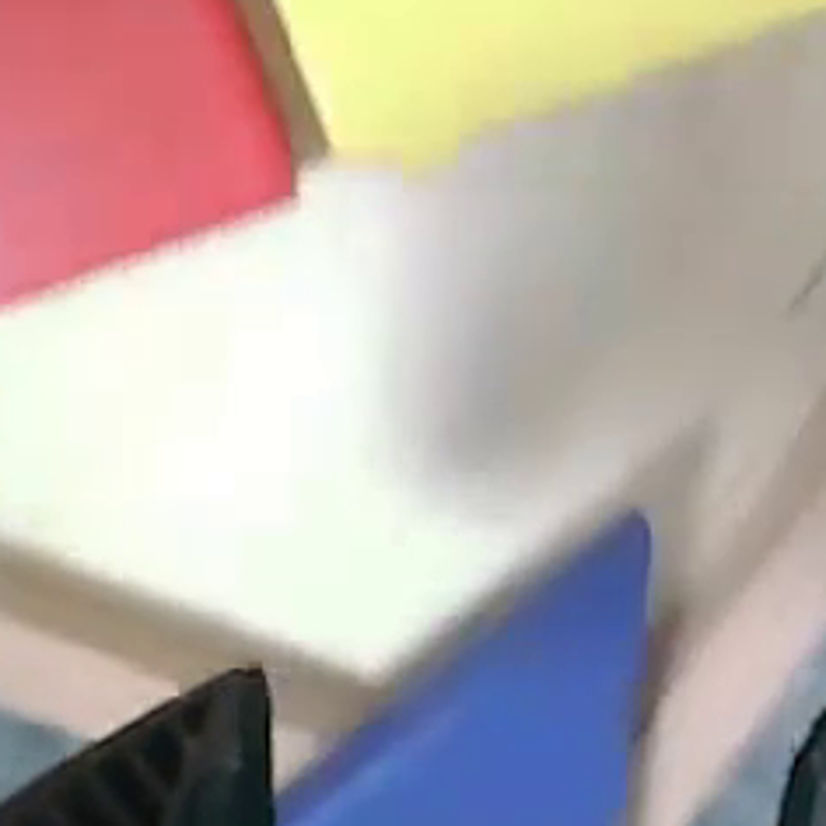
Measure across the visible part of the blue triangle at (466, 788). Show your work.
Physical size ≈ 3.0 cm
Edges: (316, 768), (625, 810)
Apparent size = √((625 − 316)² + (810 − 768)²) = 312 px
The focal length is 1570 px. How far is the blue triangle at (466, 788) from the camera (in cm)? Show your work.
Depth = focal length × physical size / apparent size = 1570 × 3.0 / 312 = 15.1 cm
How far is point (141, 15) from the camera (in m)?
0.12
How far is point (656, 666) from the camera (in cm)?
15.4
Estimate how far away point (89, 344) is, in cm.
14.4
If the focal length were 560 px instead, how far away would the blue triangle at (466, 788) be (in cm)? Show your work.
Depth = focal length × physical size / apparent size = 560 × 3.0 / 312 = 5.4 cm
